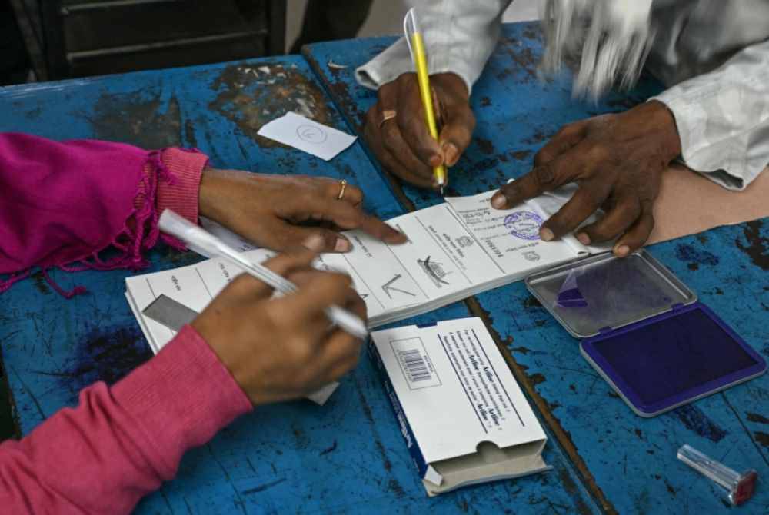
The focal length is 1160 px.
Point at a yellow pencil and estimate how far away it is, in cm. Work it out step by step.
Location: (424, 86)
Endpoints: (409, 9), (441, 194)
Apparent size = sqrt((441 - 409)^2 + (194 - 9)^2) = 188 px
Physical size: about 13.6 cm
Depth = focal length * physical size / apparent size = 1160 * 13.6 / 188 = 83.9 cm
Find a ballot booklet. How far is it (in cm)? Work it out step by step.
Location: (391, 272)
Endpoints: (130, 299), (603, 249)
Apparent size = sqrt((603 - 130)^2 + (299 - 249)^2) = 476 px
Physical size: about 32.5 cm
Depth = focal length * physical size / apparent size = 1160 * 32.5 / 476 = 79.2 cm
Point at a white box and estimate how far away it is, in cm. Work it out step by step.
Location: (458, 404)
Endpoints: (400, 327), (512, 476)
Apparent size = sqrt((512 - 400)^2 + (476 - 327)^2) = 186 px
Physical size: about 11.3 cm
Depth = focal length * physical size / apparent size = 1160 * 11.3 / 186 = 70.5 cm
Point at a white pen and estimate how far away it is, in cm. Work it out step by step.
Location: (250, 267)
Endpoints: (161, 215), (367, 332)
Apparent size = sqrt((367 - 161)^2 + (332 - 215)^2) = 237 px
Physical size: about 13.3 cm
Depth = focal length * physical size / apparent size = 1160 * 13.3 / 237 = 65.1 cm
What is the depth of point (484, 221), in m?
0.83
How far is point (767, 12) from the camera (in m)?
0.91
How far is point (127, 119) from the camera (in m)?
0.90
